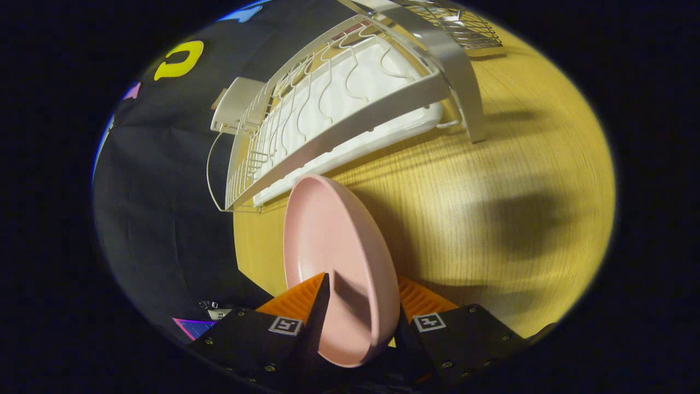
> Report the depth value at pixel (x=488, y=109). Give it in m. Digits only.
0.093
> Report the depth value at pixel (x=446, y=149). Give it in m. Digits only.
0.122
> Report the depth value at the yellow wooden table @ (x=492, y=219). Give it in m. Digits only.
0.099
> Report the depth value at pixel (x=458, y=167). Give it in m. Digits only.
0.116
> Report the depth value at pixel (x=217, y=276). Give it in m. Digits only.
0.754
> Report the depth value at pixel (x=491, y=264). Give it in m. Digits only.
0.095
